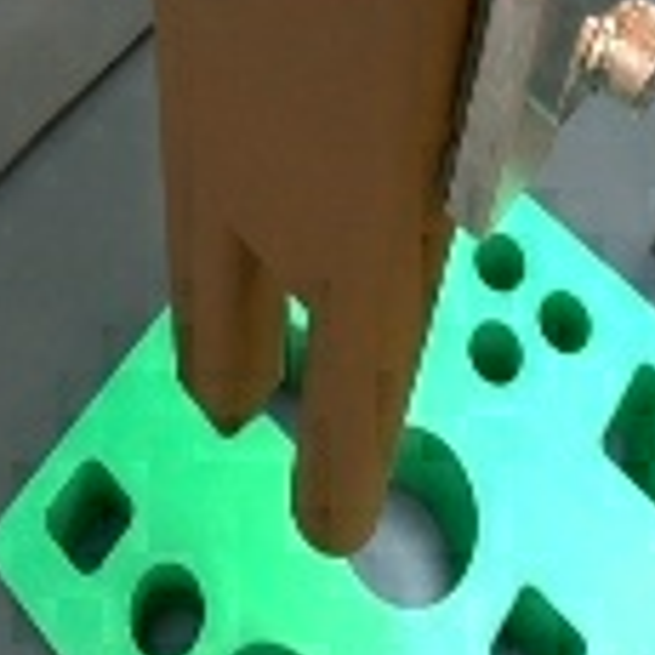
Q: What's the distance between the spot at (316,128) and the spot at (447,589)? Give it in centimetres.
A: 25.8
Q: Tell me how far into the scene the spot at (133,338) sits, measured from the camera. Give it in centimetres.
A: 40.6
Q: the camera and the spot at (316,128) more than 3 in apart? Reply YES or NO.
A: YES
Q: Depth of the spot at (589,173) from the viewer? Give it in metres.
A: 0.458
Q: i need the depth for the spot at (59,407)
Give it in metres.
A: 0.393
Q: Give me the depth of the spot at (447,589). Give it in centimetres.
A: 37.8
